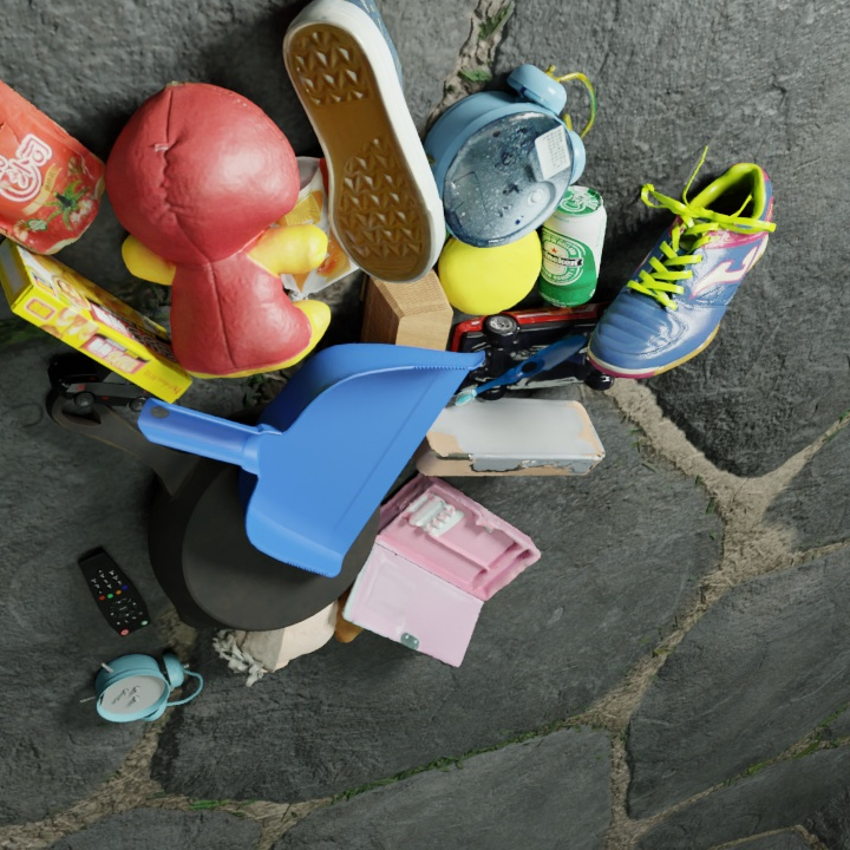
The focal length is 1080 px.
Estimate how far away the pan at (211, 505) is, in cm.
94.1
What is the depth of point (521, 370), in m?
0.968
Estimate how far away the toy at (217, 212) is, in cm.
74.9
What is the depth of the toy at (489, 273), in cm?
92.2
